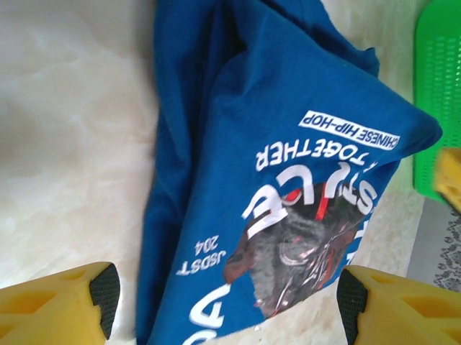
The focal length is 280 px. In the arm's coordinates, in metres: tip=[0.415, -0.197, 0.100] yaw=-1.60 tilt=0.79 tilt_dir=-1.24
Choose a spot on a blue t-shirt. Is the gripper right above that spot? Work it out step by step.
Blue t-shirt: at (277, 165)
Going straight down, the gripper lands at: (125, 216)
Gap right in the image ~ 0.086 m
Gap up in the image ~ 0.023 m
Image right, in the arm's axes = (cos(yaw), sin(yaw)) = (cos(-1.60), sin(-1.60)) = (-0.029, -1.000)
Image up, in the arm's axes = (-sin(yaw), cos(yaw)) = (1.000, -0.029)
Move = gap right * image right + gap up * image up = 0.086 * (-0.029, -1.000) + 0.023 * (1.000, -0.029) = (0.021, -0.087) m
New position = tip + move = (0.415, -0.197) + (0.021, -0.087) = (0.436, -0.284) m
Distance to move = sqrt(0.021**2 + (-0.087)**2) = 0.089 m
Lined up (within 0.02 m)? 0.089 >= 0.02, so no
